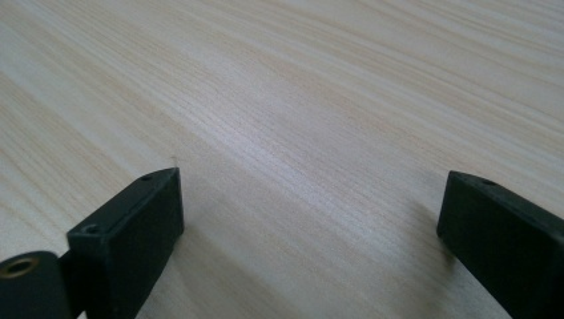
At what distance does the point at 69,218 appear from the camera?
0.332ft

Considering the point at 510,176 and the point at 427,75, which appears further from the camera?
the point at 427,75

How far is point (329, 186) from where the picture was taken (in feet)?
0.351

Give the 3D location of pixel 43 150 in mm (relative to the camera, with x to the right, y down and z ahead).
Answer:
(-95, -3, 114)

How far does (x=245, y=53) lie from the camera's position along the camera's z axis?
139 mm

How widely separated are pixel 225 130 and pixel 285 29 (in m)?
0.066

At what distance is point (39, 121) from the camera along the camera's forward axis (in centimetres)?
12.1

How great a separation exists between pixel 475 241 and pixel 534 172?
2.40 inches

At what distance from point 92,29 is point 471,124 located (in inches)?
7.34

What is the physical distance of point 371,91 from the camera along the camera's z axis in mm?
128

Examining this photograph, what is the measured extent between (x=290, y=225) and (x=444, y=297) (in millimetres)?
53

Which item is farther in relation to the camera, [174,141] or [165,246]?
[174,141]

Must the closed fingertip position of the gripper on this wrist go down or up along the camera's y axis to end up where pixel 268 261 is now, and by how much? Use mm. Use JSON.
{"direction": "down", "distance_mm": 27}

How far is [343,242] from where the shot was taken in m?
0.098

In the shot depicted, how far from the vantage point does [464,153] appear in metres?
0.113

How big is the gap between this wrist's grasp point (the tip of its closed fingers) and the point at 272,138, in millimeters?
20

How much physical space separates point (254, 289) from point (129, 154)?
0.070m

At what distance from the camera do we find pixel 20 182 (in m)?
0.108

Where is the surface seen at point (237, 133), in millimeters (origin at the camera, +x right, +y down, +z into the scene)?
(-18, -10, 118)

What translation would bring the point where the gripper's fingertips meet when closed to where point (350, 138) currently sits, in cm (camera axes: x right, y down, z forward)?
(1.9, -1.5, 0.4)

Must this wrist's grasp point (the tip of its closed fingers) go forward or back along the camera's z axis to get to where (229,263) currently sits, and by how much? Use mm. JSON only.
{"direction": "back", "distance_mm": 18}

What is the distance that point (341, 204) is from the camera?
104mm

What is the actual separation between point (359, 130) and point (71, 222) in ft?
0.369

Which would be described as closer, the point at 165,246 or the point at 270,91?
the point at 165,246

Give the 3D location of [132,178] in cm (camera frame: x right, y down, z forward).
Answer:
(-5.6, 0.7, 10.8)

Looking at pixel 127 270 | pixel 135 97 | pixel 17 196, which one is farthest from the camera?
pixel 135 97

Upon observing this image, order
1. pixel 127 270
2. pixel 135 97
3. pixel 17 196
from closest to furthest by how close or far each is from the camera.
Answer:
pixel 127 270 → pixel 17 196 → pixel 135 97
